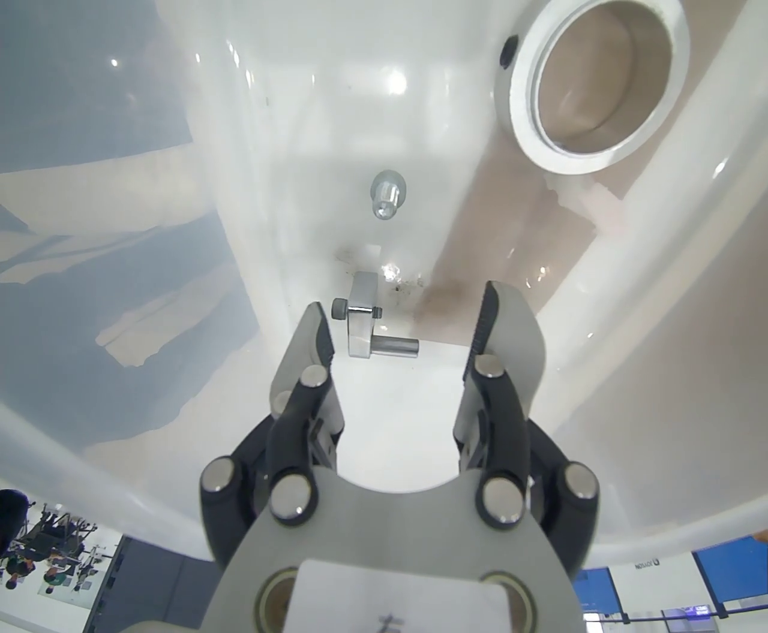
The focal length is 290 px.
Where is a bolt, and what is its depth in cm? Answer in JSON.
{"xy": [389, 195], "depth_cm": 10.4}
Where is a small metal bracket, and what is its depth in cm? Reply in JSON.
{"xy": [363, 332], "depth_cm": 11.6}
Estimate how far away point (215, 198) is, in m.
0.102
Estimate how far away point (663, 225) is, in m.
0.119
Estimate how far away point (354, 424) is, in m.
0.236
